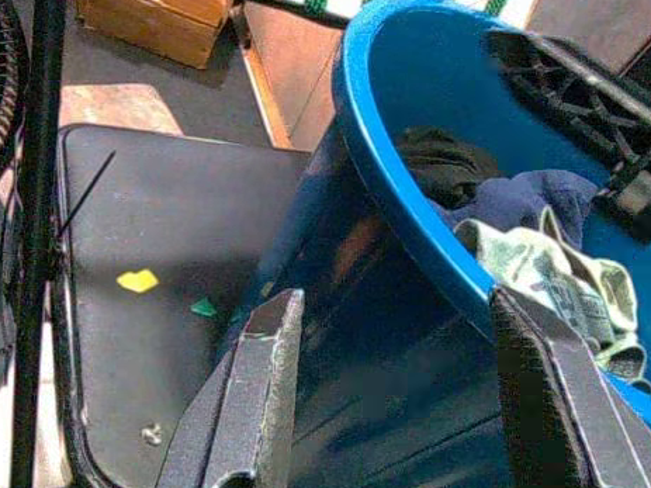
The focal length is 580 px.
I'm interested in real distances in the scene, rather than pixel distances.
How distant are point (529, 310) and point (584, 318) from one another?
0.261 metres

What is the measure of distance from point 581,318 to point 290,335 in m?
0.277

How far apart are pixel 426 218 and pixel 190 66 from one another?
1235mm

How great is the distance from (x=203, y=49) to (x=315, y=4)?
101.9 cm

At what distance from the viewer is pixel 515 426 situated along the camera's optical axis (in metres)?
0.091

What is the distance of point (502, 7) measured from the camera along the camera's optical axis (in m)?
0.441

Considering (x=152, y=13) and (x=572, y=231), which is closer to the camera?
(x=572, y=231)

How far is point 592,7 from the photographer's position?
61.9cm

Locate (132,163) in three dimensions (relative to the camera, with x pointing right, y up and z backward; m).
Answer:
(-0.192, 0.080, -0.564)

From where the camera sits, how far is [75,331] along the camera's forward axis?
44.3 centimetres

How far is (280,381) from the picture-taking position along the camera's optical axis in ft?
0.276

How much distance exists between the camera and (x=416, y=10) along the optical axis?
14.19 inches

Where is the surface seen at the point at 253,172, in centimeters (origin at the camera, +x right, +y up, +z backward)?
(-8.1, 8.2, -64.7)

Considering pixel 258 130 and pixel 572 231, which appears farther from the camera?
pixel 258 130

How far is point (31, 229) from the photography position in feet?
1.506

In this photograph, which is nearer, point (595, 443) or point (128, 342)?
point (595, 443)

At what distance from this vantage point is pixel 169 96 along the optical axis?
1.219m

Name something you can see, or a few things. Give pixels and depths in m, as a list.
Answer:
- black chair seat (170, 210): 0.556 m
